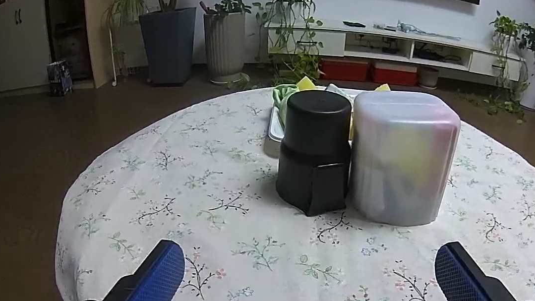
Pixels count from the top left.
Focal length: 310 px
Query: Which side edge, right or left, could the black container @ (168,33) reach only after the longer sideways trip? Answer in JSON.
Result: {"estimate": "right"}
Query: Which side edge, right or left, could the translucent container @ (405,132) reach only after the longer sideways trip? Answer in JSON.
Result: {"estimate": "left"}
Query: If the black canister and the black container @ (168,33) were moved into a crowded drawer, which would need the larger clear patch, the black container @ (168,33) or the black canister? Answer in JSON.
Result: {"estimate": "the black container"}
Query: Cropping away the half of the image with the translucent container @ (405,132), which half would be kept, right or left? Answer in JSON.
Result: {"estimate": "left"}
